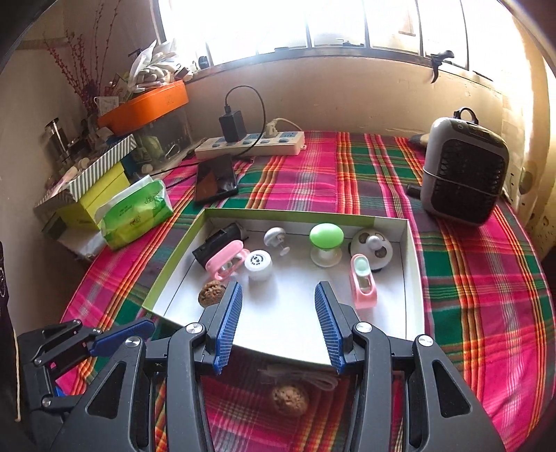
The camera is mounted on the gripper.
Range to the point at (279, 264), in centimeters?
22.4 cm
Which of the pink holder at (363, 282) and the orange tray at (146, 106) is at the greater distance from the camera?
The orange tray
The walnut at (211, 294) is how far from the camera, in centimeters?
18.2 cm
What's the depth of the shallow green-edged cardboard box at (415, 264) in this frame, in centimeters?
15.6 cm
